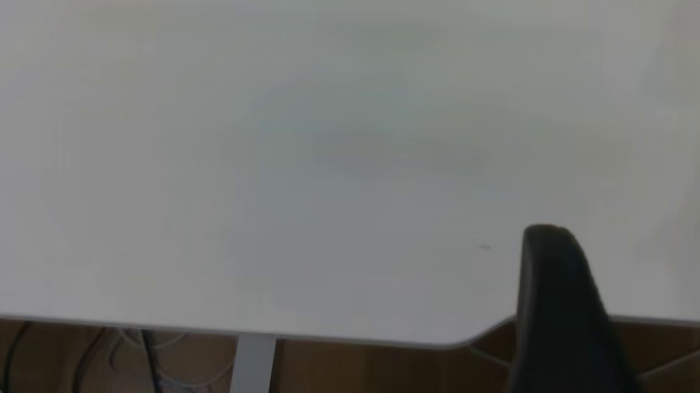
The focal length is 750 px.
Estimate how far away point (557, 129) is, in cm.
49.9
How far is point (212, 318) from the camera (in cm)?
44.6
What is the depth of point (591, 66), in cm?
52.0
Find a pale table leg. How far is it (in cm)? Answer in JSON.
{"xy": [251, 374], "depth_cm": 119.5}
